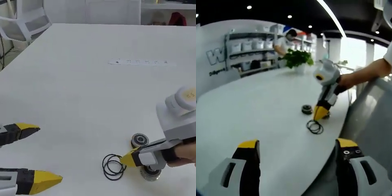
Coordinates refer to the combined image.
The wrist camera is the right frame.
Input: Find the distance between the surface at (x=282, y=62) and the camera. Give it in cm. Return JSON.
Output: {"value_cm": 145.3}
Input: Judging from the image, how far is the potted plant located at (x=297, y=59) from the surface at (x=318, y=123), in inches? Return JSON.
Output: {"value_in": 31.1}
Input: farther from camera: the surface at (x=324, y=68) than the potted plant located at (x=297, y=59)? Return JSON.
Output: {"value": false}
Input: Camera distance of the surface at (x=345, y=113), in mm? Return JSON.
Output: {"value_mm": 310}
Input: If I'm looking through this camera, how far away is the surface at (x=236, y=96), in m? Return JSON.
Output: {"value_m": 0.480}
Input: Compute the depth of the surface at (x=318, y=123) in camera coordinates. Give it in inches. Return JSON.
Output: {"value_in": 10.5}
